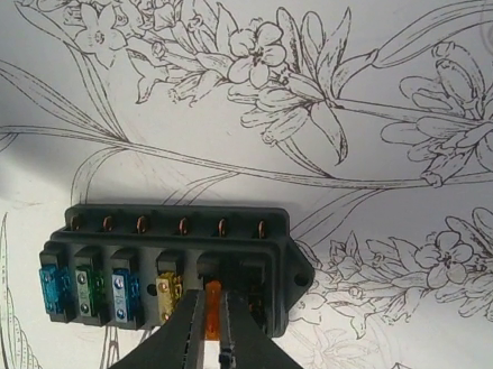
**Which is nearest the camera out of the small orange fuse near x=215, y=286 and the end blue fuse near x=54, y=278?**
the small orange fuse

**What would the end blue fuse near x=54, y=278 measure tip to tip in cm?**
around 2.0 centimetres

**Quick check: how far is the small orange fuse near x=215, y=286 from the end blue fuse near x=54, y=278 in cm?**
around 6.5 centimetres

